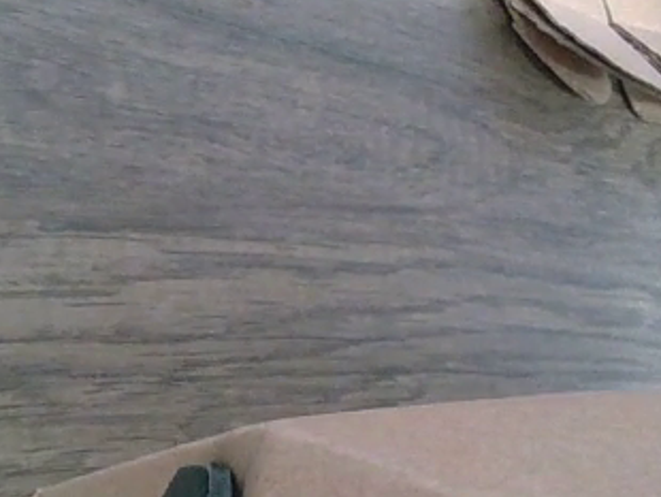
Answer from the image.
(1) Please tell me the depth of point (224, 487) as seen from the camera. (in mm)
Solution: 86
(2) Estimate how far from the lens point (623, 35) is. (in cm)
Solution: 33.8
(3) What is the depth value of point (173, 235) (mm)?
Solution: 214
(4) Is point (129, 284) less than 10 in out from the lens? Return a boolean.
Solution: True
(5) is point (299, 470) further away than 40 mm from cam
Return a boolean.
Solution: True
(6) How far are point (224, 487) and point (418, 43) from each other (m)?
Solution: 0.224
